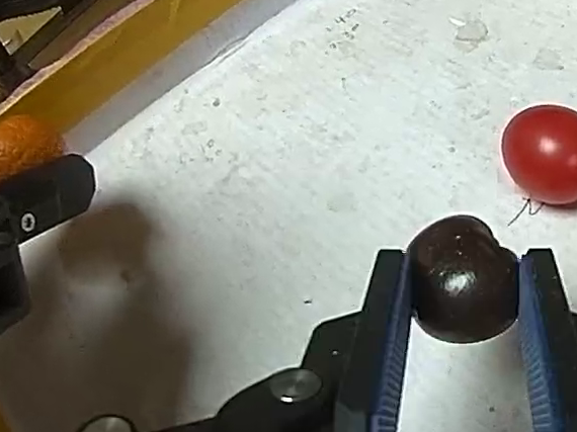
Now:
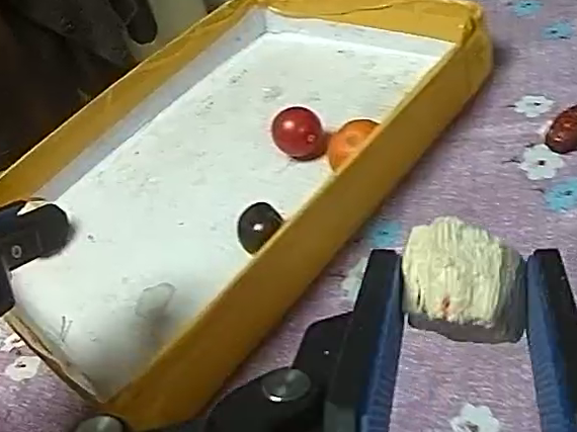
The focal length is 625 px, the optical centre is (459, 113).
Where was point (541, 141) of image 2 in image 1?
out of view
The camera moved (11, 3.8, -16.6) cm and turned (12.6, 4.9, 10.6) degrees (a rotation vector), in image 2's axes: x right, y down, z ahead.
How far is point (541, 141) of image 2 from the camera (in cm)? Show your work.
In image 1: out of view, so can't triangulate
Estimated depth: about 32.5 cm
